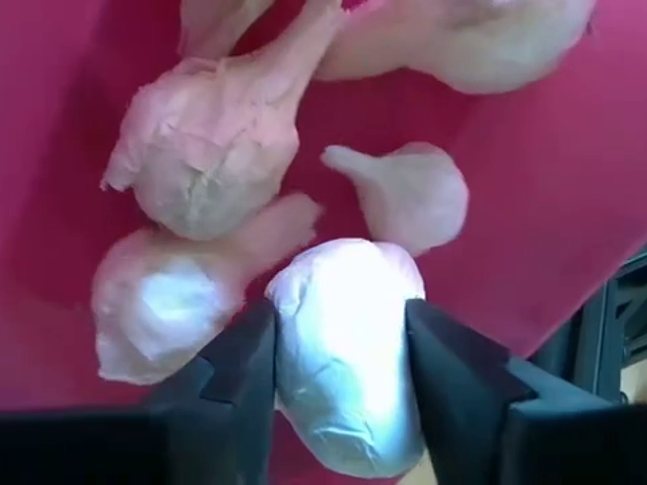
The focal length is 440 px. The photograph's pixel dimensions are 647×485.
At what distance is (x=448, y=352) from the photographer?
79mm

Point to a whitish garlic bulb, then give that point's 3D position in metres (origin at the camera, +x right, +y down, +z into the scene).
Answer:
[349,364], at (0.005, 0.024, 0.085)

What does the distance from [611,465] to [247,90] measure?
7.7 cm

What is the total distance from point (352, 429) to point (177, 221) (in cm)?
5.3

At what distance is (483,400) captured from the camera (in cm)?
6.7

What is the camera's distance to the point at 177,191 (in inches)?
3.28

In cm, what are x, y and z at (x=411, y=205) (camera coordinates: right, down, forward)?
(1.9, -0.8, 9.3)

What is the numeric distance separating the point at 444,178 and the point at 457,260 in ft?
0.083

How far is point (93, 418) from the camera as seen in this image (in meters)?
0.033

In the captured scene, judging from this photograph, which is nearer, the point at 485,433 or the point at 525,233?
the point at 485,433

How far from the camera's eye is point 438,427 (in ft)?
0.275

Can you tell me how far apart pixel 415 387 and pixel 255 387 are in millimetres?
41

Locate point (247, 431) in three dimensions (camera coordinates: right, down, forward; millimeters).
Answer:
(-11, 28, 63)

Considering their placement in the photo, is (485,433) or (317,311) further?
(317,311)

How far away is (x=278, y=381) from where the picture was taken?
0.091 meters

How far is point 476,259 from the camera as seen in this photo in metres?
0.106

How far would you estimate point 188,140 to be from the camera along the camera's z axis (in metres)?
0.080
